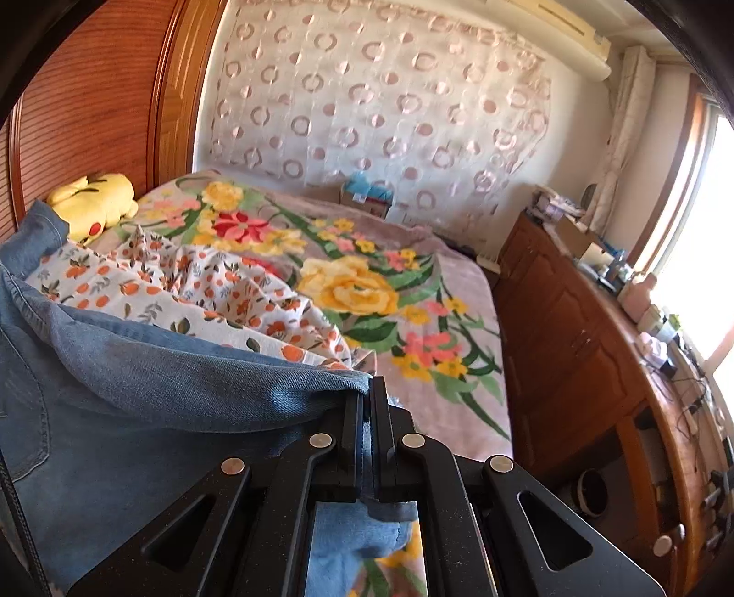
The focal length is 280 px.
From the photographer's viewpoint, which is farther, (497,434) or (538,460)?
(538,460)

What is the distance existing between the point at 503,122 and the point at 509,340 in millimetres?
1324

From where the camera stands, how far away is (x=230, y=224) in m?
0.869

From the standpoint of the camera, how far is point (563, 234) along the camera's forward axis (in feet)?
3.905

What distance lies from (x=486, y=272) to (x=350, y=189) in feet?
3.409

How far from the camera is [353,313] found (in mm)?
727

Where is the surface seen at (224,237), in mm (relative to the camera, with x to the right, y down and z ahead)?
(-456, -246, 810)

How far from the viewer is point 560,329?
104.2 centimetres

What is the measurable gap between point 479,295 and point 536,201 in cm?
108.8

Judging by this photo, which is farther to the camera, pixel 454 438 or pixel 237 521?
pixel 454 438

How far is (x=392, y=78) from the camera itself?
1.251 m

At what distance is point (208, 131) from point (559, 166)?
2.470m

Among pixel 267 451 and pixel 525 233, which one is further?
pixel 525 233

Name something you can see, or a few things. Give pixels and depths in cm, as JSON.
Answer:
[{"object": "floral blanket", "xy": [367, 285], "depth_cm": 83.5}, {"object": "low wooden cabinet", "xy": [574, 349], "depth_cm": 92.0}]

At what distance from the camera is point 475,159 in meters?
1.468

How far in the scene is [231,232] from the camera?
0.841m

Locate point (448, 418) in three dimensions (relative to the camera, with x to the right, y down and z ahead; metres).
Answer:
(0.177, 0.222, 0.555)

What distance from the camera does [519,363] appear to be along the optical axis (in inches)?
50.48
